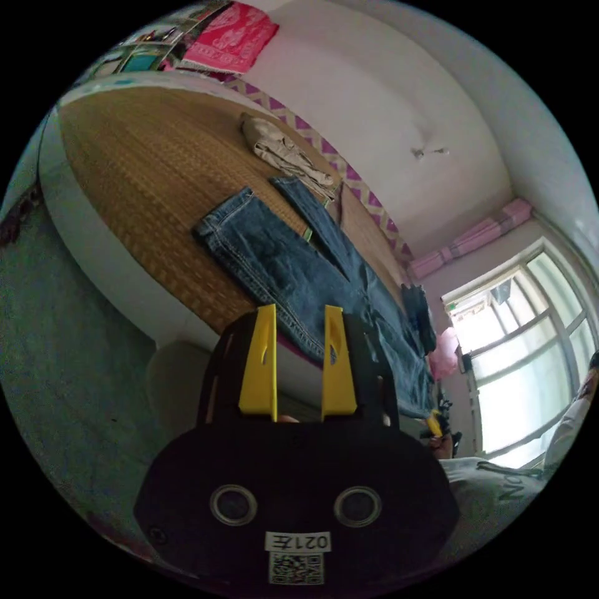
Input: Check the photo: how much farther is the spot at <353, 300> than the spot at <246, 306>?
A: 11 centimeters
B: 6 centimeters
C: 22 centimeters
Output: C
Input: Please report the distance between the lens and the spot at <428, 252>.
A: 207 centimeters
B: 591 centimeters
C: 122 centimeters
D: 350 centimeters
Output: A
Input: Give the depth of the spot at <258, 258> relative to the camera.
A: 14 centimeters
B: 40 centimeters
C: 24 centimeters
D: 68 centimeters
Output: C
Input: Quick one: the spot at <427, 350> nearer the lens than the spot at <264, 407>?
A: Yes
B: No
Output: B
Input: how far is it the spot at <427, 350> to the spot at <428, 252>
A: 294 centimeters
B: 111 centimeters
C: 68 centimeters
D: 180 centimeters
Output: D
Input: What's the distance from my viewpoint to the spot at <435, 266>?
A: 89 centimeters
B: 188 centimeters
Output: B
